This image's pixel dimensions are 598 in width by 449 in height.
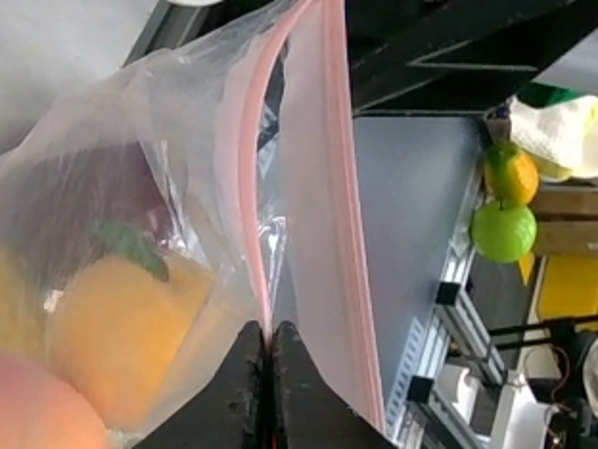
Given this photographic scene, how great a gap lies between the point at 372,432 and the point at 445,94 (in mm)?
137

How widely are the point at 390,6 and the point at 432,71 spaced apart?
0.025 metres

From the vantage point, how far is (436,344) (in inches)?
35.13

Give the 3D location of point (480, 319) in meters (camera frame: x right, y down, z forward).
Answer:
(0.226, 0.116, 0.945)

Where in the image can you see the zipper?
(315, 164)

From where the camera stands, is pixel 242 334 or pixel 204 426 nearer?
pixel 204 426

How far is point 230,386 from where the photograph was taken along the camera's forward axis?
108mm

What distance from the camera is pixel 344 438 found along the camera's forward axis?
0.293 ft

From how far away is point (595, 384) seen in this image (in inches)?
100.57

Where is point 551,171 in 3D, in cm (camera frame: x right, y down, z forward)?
(57.2, -12.4, 172.6)

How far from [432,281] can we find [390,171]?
0.575ft

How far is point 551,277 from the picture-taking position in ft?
13.308

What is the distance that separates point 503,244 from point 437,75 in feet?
2.513

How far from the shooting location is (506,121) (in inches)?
40.50

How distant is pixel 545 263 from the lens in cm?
412.9

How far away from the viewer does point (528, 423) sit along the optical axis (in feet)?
3.377
